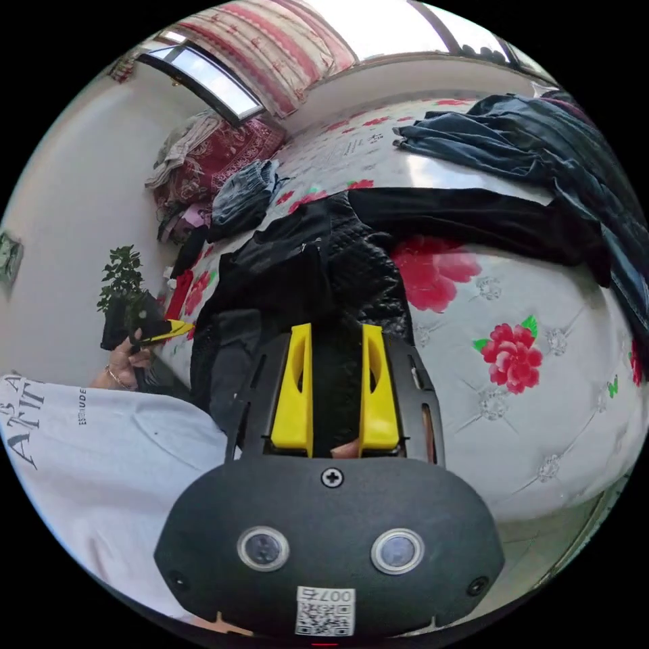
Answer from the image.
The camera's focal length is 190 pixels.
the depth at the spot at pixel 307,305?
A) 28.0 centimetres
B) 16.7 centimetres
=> A)
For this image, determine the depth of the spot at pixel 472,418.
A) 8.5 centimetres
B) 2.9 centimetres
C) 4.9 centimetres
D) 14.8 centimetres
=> D)
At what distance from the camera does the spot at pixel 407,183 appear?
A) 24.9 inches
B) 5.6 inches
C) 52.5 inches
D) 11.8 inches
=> D)
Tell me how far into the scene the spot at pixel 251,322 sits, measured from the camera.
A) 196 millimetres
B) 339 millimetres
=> B)
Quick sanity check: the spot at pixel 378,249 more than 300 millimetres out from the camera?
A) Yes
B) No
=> B)
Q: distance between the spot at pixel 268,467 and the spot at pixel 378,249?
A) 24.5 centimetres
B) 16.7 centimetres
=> A)
